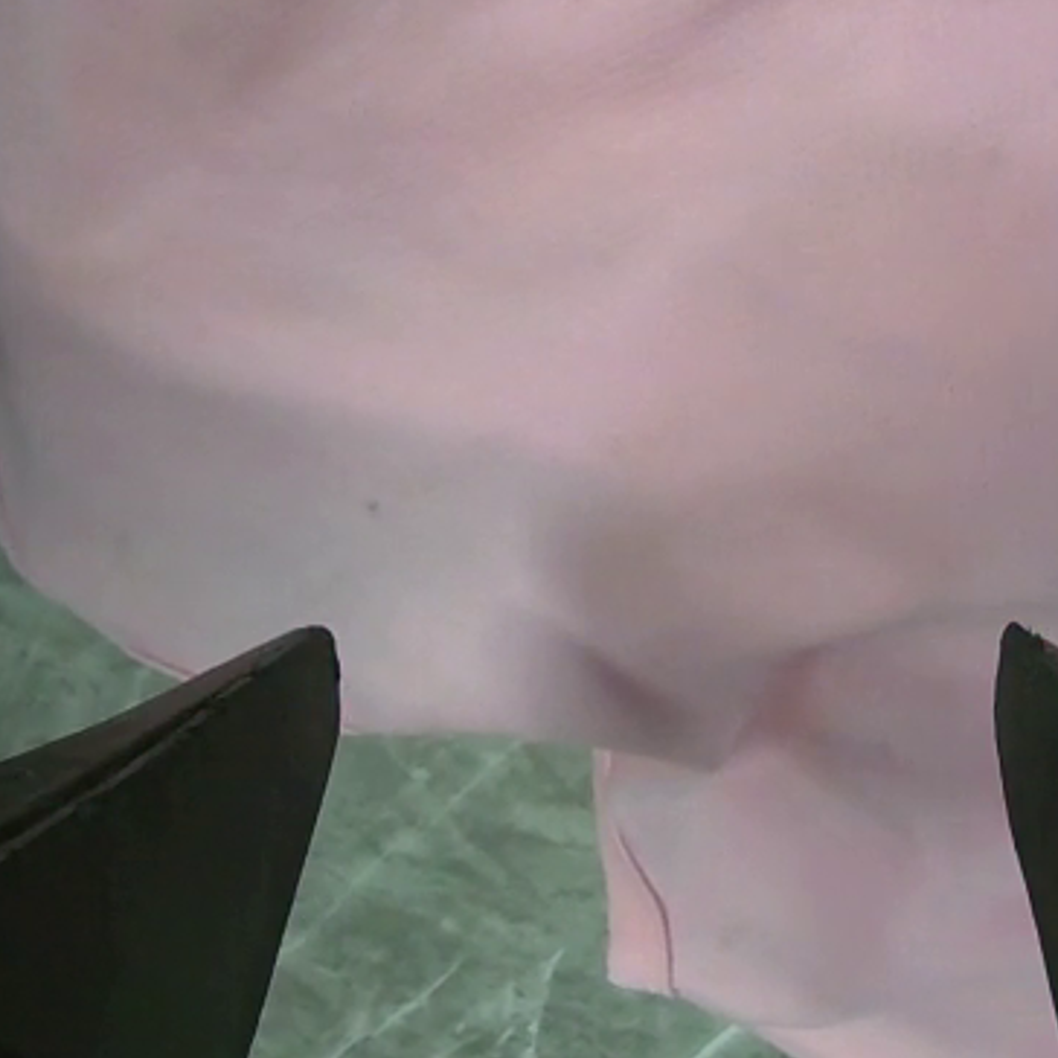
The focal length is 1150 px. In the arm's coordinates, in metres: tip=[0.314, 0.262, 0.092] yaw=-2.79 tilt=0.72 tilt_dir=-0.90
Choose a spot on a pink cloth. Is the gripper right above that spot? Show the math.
Pink cloth: at (661, 277)
Going straight down, the gripper lands at: (714, 604)
Offset right in the image ≈ -0.006 m
Offset up in the image ≈ 0.049 m
Image right, in the arm's axes = (cos(yaw), sin(yaw)) = (cos(-2.79), sin(-2.79)) = (-0.939, -0.344)
Image up, in the arm's axes = (-sin(yaw), cos(yaw)) = (0.344, -0.939)
Move = offset right × image right + offset up × image up = -0.006 × (-0.939, -0.344) + 0.049 × (0.344, -0.939) = (0.022, -0.044) m
Target = tip + move = (0.314, 0.262) + (0.022, -0.044) = (0.336, 0.218) m
Distance to move = √(0.022² + (-0.044)²) = 0.049 m
Lined up (within 0.02 m)? 0.049 ≥ 0.02, so no
